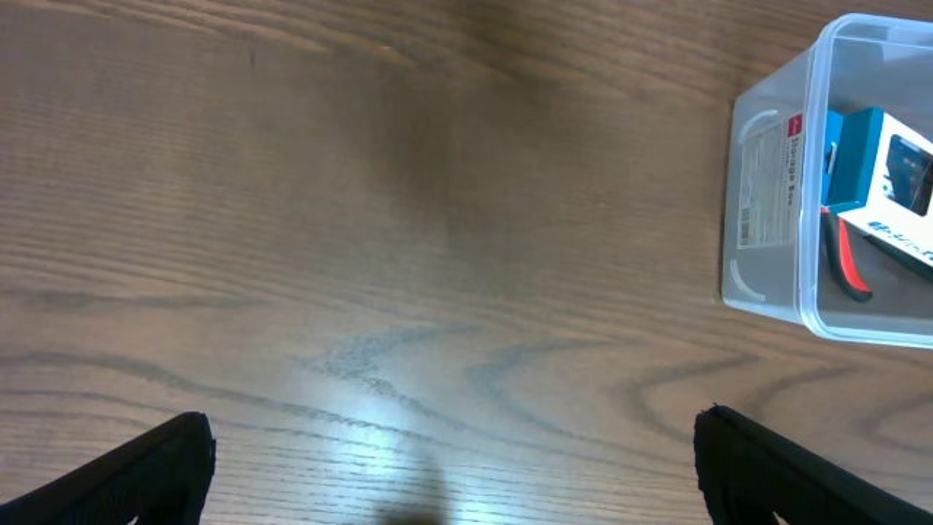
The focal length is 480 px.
Please state the horizontal and vertical adjustment that aligns the gripper's axis with the container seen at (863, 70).
Options: left 26.3 centimetres / up 5.0 centimetres | right 26.3 centimetres / up 5.0 centimetres | right 26.3 centimetres / down 5.0 centimetres | left 26.3 centimetres / down 5.0 centimetres
=> right 26.3 centimetres / up 5.0 centimetres
Along the direction of approach, how far does the container lie ahead of the tips?
Options: 26.7 centimetres | 14.9 centimetres
=> 26.7 centimetres
